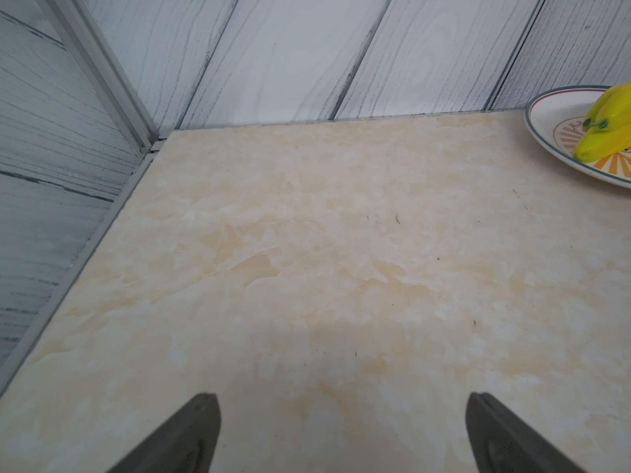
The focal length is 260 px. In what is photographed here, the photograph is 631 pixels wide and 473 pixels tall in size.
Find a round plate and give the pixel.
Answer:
(540, 134)

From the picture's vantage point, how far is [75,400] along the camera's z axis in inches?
6.86

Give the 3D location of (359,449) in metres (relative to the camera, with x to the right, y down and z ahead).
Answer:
(0.025, 0.111, 0.141)

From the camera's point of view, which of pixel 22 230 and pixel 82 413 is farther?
pixel 22 230

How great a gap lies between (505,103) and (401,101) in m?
0.148

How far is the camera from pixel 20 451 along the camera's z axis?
0.160m

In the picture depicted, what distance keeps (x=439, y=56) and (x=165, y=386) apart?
442 mm

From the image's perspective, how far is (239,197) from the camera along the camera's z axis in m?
0.285

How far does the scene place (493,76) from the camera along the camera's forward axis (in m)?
0.354

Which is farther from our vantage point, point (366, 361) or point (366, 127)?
point (366, 127)

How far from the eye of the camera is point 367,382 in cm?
16.2

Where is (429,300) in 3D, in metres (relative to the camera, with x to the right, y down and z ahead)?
(0.086, 0.045, 0.191)

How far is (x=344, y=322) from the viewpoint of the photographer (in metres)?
0.188

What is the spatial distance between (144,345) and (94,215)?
0.242 meters

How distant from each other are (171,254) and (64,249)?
0.183m

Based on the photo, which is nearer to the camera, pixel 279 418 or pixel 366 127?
pixel 279 418

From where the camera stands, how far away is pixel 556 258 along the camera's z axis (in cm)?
20.2

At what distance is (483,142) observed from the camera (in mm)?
308
